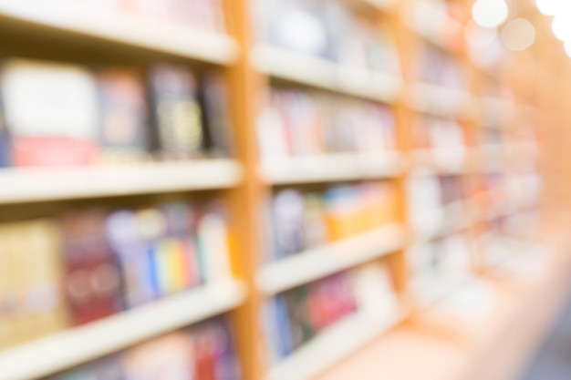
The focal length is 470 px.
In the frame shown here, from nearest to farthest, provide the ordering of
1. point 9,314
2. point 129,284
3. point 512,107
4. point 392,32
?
point 9,314, point 129,284, point 392,32, point 512,107

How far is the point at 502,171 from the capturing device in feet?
11.8

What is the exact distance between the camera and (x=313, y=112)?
5.60 feet

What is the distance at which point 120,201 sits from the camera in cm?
132

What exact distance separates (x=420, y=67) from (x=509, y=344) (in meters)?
1.56

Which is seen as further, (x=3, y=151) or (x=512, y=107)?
(x=512, y=107)

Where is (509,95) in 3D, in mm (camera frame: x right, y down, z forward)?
(1772, -751, 3725)

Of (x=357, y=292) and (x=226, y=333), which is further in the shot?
(x=357, y=292)

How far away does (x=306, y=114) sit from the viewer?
1658 millimetres

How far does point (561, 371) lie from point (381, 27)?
2.25 m

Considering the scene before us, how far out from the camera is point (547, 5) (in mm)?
2475

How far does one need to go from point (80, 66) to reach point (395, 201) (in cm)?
150

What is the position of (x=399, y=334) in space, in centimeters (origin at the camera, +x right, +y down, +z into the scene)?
(51, 66, 213)

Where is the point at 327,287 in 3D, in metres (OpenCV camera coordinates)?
(0.16, 0.37, 1.80)

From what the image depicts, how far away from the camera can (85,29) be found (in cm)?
97

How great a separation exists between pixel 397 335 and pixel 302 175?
3.27ft

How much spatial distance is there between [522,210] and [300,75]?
329 cm

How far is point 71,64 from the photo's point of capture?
1.20 metres

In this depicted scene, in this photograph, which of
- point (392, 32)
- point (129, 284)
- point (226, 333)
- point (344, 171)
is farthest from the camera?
point (392, 32)

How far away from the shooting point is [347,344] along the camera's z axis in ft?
5.71

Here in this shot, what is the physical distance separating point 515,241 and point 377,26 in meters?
2.27

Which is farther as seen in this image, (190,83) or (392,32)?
(392,32)

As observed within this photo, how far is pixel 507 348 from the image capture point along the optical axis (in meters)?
2.52
